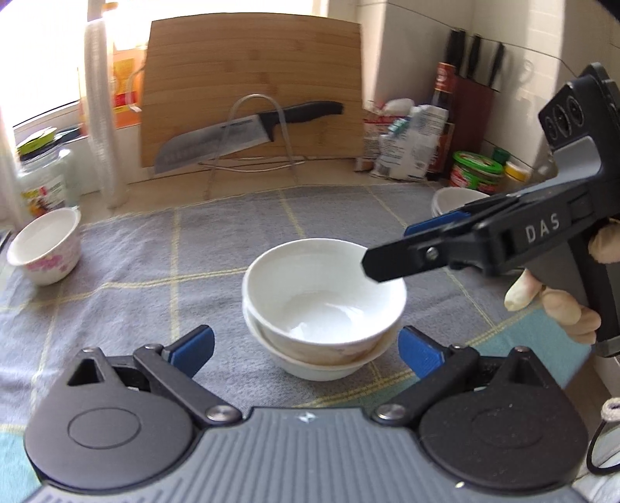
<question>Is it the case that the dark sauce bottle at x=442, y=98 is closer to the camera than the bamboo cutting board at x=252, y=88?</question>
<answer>No.</answer>
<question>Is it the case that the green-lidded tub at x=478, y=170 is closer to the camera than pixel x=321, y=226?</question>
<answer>No.</answer>
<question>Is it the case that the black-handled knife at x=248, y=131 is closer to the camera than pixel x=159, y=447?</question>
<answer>No.</answer>
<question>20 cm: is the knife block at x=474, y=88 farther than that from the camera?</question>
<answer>Yes.</answer>
